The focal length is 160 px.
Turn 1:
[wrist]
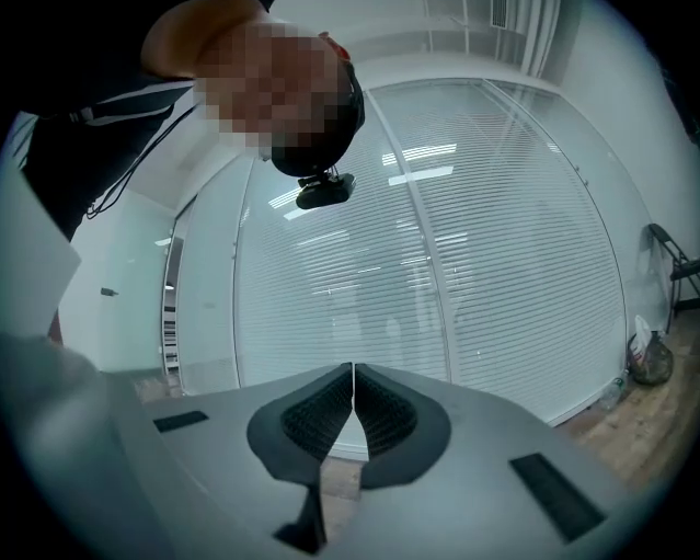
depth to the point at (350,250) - 641 millimetres
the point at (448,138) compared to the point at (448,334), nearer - The point at (448,334)
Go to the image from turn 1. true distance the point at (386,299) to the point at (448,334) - 244 millimetres
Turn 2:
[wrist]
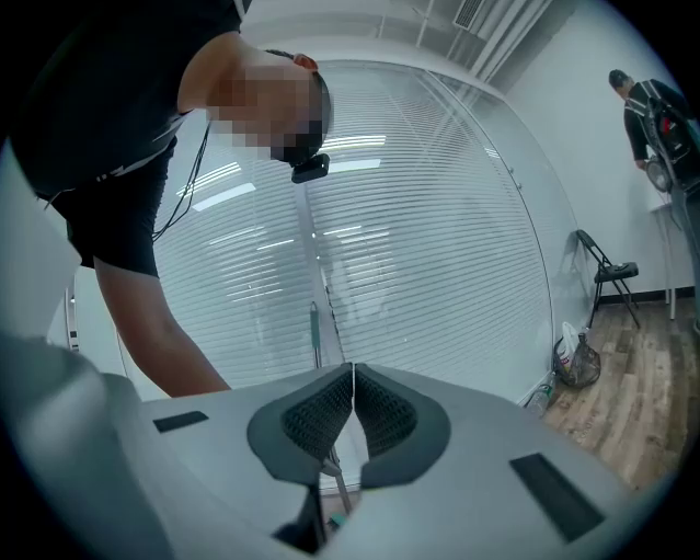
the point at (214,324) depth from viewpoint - 427 millimetres
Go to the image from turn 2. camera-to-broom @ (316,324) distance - 455 millimetres
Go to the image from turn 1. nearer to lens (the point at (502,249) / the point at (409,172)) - The point at (502,249)
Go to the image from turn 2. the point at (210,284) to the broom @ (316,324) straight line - 362 millimetres
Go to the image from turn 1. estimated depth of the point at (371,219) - 634 millimetres
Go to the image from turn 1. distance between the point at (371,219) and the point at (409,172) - 278 millimetres
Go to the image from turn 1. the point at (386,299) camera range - 573 millimetres
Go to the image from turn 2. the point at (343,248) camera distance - 475 millimetres
